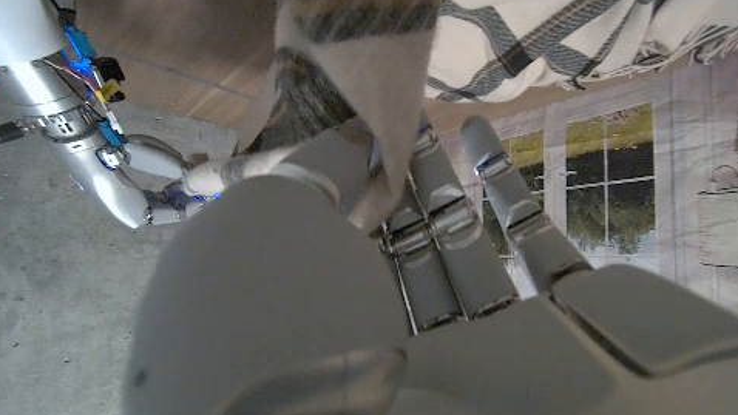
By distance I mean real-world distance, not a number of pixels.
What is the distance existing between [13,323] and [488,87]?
3.138 feet

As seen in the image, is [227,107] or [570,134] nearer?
[570,134]

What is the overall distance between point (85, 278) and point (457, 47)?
2.785ft

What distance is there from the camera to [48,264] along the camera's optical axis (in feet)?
2.42

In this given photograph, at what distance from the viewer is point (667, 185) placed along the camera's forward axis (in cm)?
55.6

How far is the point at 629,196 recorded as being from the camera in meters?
0.60

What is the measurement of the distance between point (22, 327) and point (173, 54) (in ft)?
1.85

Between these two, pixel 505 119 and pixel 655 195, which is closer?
pixel 655 195

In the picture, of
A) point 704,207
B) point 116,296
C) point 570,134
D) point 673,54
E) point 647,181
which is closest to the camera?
point 673,54

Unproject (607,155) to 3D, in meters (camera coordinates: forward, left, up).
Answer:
(0.636, -0.460, 0.092)

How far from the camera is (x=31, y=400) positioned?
0.69 m

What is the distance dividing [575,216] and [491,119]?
29.5 centimetres

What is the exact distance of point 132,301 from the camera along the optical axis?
0.82 metres

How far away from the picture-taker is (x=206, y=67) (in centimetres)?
67.9

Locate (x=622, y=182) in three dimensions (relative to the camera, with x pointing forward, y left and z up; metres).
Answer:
(0.609, -0.473, 0.042)

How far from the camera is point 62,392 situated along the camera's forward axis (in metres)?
0.72

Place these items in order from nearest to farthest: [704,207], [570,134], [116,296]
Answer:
[704,207]
[570,134]
[116,296]

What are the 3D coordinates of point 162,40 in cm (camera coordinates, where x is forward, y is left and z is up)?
(60.5, 32.7, 24.2)

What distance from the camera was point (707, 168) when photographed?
1.707 feet

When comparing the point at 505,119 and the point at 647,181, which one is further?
the point at 505,119

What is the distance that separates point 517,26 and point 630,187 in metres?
0.37

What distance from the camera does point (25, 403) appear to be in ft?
2.25

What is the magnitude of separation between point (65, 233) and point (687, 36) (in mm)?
1092
